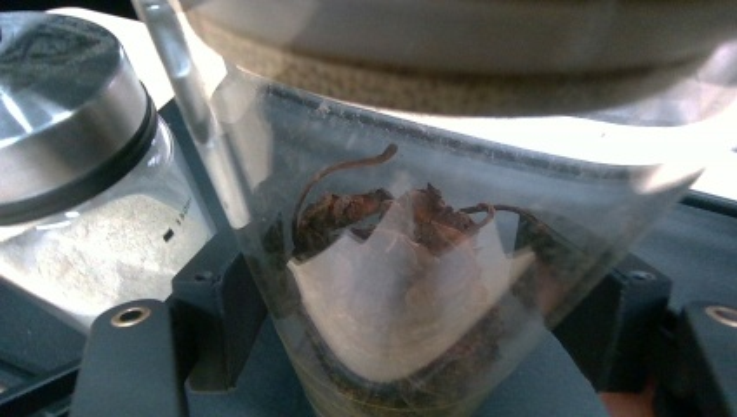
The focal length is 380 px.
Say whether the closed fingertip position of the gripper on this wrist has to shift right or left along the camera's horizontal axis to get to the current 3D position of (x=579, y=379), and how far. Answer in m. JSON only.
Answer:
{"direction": "right", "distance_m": 0.076}

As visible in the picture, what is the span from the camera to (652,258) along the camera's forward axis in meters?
0.187

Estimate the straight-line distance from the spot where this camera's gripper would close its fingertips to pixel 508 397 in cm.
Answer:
8.6

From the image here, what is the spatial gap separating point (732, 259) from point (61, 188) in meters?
0.273

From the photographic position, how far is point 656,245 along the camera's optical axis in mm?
192

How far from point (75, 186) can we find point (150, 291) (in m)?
0.031

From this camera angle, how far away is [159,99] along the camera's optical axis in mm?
263

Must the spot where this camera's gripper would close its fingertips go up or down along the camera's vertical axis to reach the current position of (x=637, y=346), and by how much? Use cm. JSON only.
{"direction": "down", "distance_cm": 1.9}

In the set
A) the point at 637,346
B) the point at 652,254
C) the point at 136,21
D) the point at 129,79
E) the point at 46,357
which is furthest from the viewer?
the point at 136,21

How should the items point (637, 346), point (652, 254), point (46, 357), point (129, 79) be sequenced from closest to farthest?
point (637, 346)
point (129, 79)
point (46, 357)
point (652, 254)

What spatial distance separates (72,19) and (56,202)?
53 millimetres

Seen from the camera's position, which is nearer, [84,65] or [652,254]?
[84,65]

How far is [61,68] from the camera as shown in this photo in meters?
0.086

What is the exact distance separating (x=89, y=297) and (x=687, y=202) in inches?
11.05

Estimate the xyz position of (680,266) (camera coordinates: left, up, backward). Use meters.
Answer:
(-0.154, -0.029, -0.185)

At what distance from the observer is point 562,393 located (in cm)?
14.6

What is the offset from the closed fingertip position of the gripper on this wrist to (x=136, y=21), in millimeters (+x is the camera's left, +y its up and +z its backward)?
(220, 177, -230)

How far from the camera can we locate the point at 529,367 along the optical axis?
151 millimetres

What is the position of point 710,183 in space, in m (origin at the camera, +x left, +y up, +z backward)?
(-0.202, 0.015, -0.221)

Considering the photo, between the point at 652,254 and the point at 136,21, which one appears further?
the point at 136,21

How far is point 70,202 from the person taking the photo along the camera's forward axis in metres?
0.084

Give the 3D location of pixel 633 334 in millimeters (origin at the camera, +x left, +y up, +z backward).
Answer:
(-49, -23, -69)

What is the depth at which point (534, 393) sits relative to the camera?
14.6 cm

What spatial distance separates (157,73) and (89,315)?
242mm

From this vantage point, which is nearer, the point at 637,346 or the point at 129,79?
the point at 637,346

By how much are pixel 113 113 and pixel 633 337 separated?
0.118m

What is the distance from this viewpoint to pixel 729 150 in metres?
0.247
